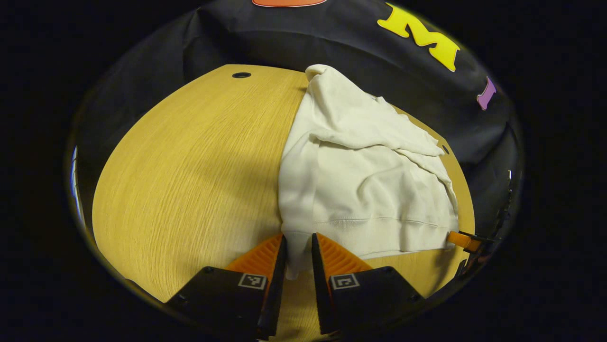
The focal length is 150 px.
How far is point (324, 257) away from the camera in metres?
0.094

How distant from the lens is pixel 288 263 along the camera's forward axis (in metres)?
0.114

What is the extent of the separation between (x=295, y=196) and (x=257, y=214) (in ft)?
0.143

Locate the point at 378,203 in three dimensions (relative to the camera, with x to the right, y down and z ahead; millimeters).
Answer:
(92, 41, 164)

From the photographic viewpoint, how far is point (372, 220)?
0.495 feet

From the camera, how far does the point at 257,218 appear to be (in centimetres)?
13.8

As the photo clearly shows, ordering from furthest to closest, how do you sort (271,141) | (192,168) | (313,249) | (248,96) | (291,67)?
(291,67) > (248,96) > (271,141) > (192,168) > (313,249)

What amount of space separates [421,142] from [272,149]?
366mm

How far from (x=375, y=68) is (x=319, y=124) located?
0.388 meters

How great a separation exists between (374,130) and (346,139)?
8.6 cm

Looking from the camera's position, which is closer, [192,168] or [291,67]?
[192,168]

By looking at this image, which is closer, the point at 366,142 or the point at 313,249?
the point at 313,249

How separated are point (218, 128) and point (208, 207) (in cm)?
13.1

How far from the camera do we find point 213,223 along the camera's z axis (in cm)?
12.3

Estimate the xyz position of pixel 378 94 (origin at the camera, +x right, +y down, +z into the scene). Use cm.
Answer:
(27.2, -32.5, 42.7)

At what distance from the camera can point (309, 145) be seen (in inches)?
7.31

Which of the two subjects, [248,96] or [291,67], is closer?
[248,96]

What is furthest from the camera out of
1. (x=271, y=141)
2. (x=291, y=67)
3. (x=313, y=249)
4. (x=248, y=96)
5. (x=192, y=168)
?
(x=291, y=67)

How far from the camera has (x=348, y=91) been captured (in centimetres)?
24.6

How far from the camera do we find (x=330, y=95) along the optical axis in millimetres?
226

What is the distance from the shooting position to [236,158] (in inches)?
6.69

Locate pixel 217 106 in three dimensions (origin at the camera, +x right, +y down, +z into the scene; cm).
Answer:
(-15.3, -13.7, 21.8)

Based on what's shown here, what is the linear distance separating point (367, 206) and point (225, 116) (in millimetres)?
253
